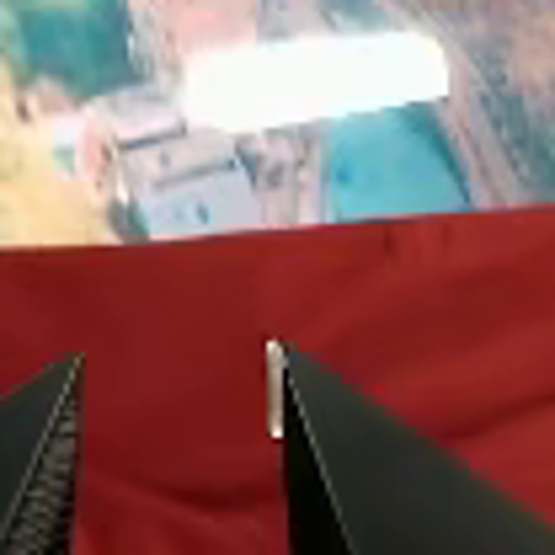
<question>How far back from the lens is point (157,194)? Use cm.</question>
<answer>41.4 centimeters</answer>
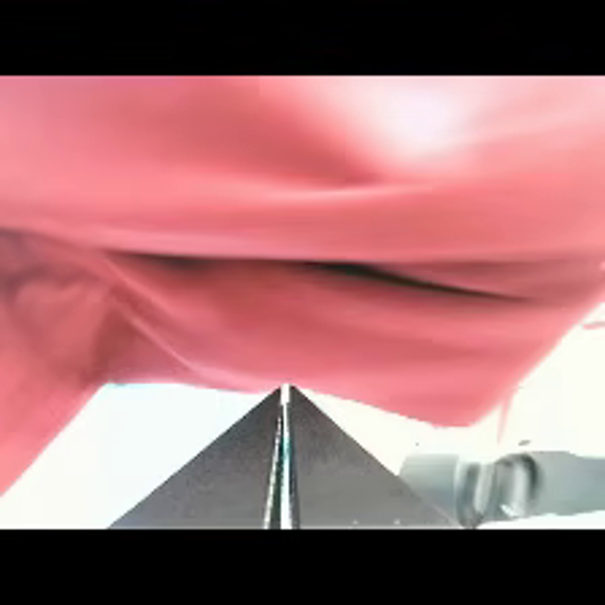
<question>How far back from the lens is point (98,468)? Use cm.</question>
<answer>41.1 centimeters</answer>
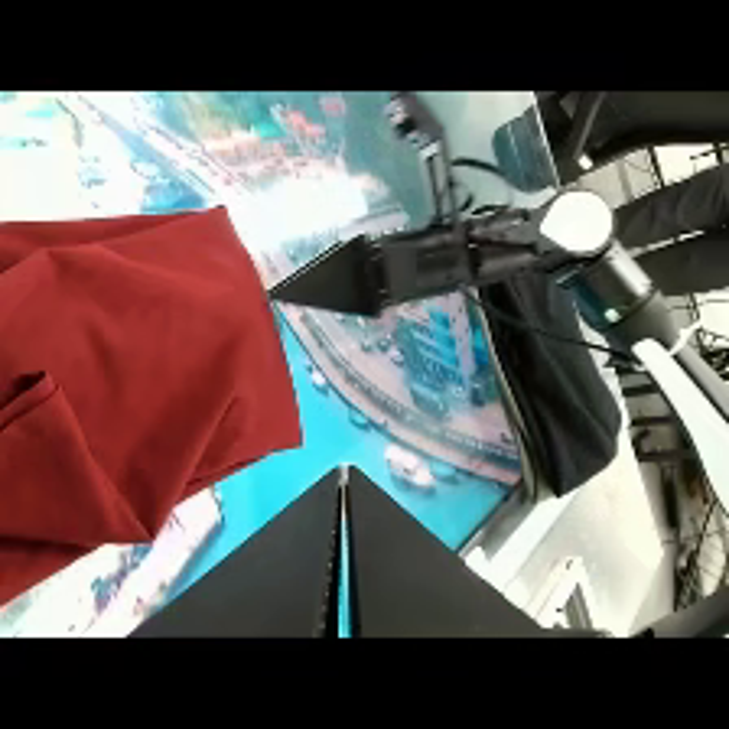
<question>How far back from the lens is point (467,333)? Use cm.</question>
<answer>90.4 centimeters</answer>
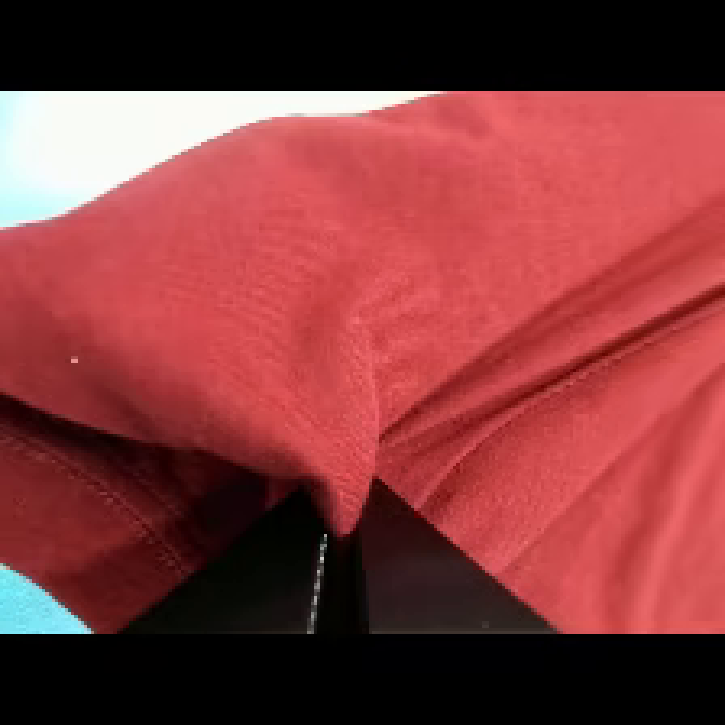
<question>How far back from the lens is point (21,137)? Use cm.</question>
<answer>18.0 centimeters</answer>
